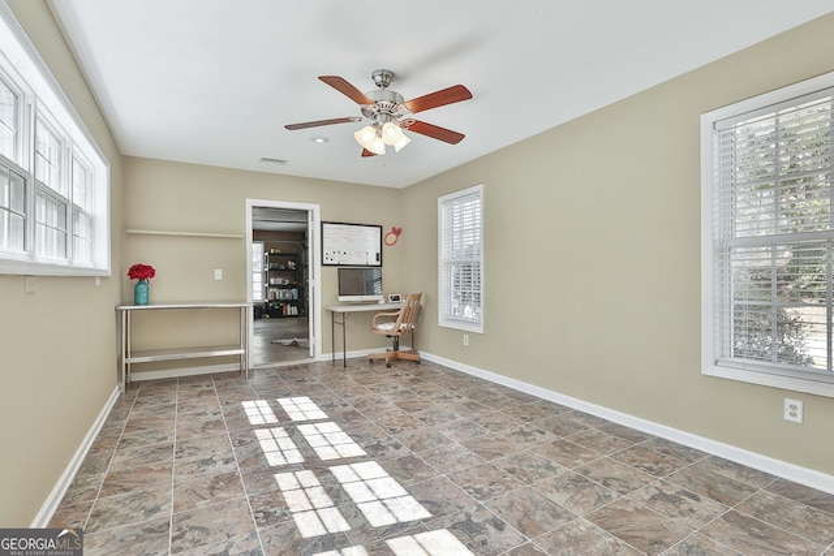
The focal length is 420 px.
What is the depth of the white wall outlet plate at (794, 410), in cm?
229.7
